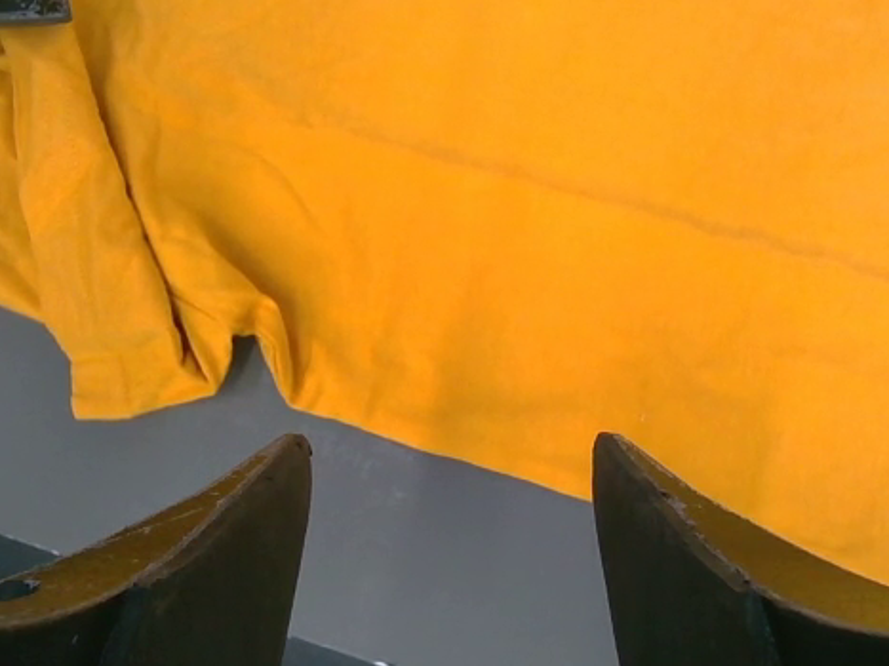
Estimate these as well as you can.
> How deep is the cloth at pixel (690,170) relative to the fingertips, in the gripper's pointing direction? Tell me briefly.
140 millimetres more.
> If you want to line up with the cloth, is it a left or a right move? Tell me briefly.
Pretty sure it's right.
